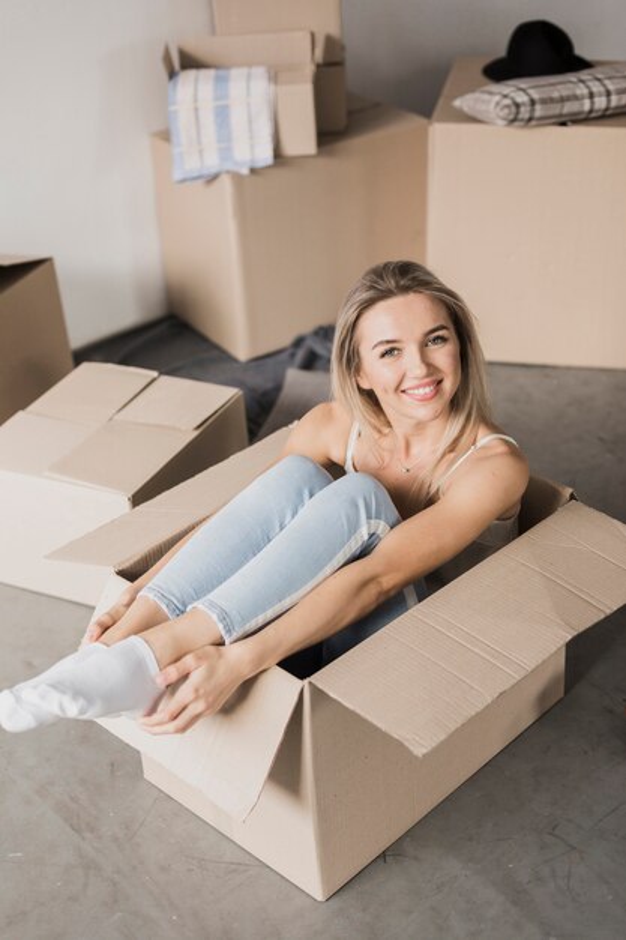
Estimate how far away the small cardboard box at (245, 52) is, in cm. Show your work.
Opposite edges: (173, 61), (314, 61)
Actual size ≈ 33.1 cm
Size in pixels = 314 - 173 = 141 px
Focal length ≈ 1150 px
Distance from the camera = focal length * actual size / size in pixels = 1150 * 33.1 / 141 = 270.0 cm
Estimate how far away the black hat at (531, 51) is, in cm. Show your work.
Opposite edges: (483, 75), (589, 62)
Actual size ≈ 25.0 cm
Size in pixels = sqrt((589 - 483)^2 + (75 - 62)^2) = 107 px
Distance from the camera = focal length * actual size / size in pixels = 1150 * 25.0 / 107 = 268.7 cm
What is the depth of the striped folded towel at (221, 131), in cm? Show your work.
Opposite edges: (209, 68), (209, 180)
Actual size ≈ 25.8 cm
Size in pixels = 180 - 68 = 112 px
Distance from the camera = focal length * actual size / size in pixels = 1150 * 25.8 / 112 = 264.9 cm
